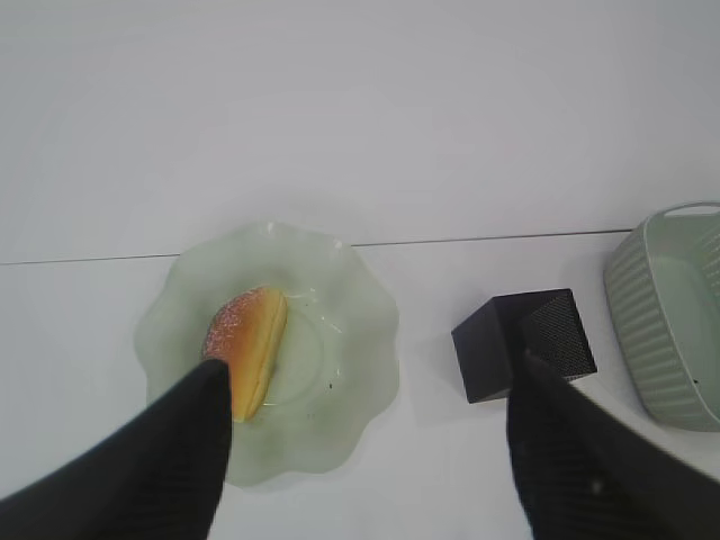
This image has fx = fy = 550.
1. Work out how far the bread located at column 249, row 345 is from the plate located at column 348, row 336.
A: 104 mm
B: 969 mm
C: 219 mm
D: 461 mm
A
2. which of the surface at column 199, row 51 and the bread located at column 249, row 345 does the camera see from farther away
A: the surface at column 199, row 51
B: the bread located at column 249, row 345
A
3. In terms of distance to the camera, which is greater: the surface at column 704, row 275 or the plate located at column 348, row 336?
A: the surface at column 704, row 275
B: the plate located at column 348, row 336
A
